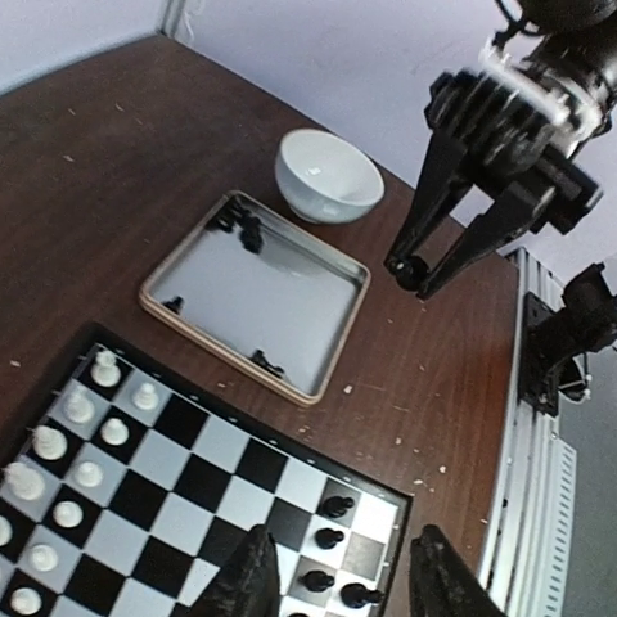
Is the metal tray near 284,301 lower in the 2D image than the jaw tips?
no
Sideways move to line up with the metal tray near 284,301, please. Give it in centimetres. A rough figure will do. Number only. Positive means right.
-6
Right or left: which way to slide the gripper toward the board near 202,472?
left
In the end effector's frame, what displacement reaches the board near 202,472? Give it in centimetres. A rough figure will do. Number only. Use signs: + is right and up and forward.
(-9, -11, 14)
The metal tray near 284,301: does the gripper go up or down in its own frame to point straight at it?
down
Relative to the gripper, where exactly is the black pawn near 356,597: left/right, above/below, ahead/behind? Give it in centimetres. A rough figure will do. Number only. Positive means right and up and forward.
(1, -19, 9)
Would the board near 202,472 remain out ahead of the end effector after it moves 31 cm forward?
no
